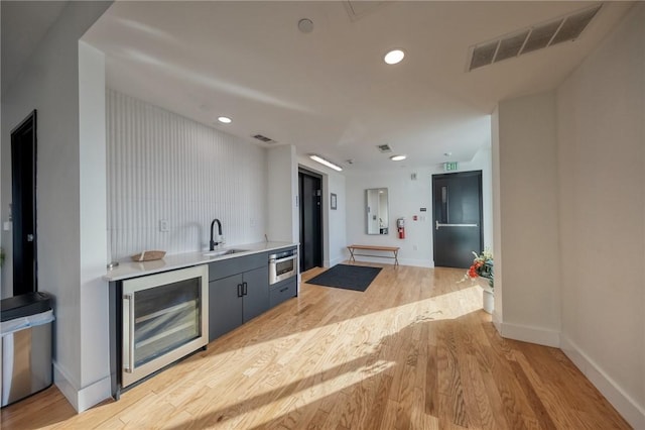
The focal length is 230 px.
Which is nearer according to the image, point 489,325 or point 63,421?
point 63,421

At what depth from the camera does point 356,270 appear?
5117 millimetres

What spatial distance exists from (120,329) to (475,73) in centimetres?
321

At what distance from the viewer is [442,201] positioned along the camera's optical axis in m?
5.28

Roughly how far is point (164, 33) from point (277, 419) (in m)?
2.44

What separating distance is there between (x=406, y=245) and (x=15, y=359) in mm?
5824

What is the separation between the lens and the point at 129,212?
85.3 inches

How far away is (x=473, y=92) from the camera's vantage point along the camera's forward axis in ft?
6.97

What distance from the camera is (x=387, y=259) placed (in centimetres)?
585

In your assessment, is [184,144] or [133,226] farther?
[184,144]

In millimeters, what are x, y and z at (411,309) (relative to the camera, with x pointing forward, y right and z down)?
(3004, 1160, 1225)

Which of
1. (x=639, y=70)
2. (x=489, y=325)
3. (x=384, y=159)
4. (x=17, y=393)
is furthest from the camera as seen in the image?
(x=384, y=159)

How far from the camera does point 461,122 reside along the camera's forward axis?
111 inches

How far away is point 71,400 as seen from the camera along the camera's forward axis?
4.97 feet

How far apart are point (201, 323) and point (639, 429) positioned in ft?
9.62

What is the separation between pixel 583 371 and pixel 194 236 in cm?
375

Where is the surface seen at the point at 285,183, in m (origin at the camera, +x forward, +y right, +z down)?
(3.73, -0.59, -0.51)

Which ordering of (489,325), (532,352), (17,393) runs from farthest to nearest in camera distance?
(489,325) → (532,352) → (17,393)

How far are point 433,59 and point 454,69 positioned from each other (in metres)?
0.25

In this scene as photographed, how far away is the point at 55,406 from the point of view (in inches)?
58.8

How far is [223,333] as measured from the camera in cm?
231

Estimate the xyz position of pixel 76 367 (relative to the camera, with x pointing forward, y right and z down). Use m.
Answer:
(1.51, -1.61, 1.00)

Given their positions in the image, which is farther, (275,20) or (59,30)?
(59,30)
